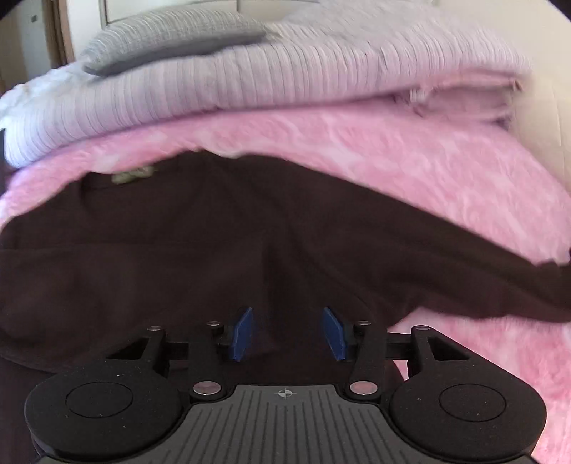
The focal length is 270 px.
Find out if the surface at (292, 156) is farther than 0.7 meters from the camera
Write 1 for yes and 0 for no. 0
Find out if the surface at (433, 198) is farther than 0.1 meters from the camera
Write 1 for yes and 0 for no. 1
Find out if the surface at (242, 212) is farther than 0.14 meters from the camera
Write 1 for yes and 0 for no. 1
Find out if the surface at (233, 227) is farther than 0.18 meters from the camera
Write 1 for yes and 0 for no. 1
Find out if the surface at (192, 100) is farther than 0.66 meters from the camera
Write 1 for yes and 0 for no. 0
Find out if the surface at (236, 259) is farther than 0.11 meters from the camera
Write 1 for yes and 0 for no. 1
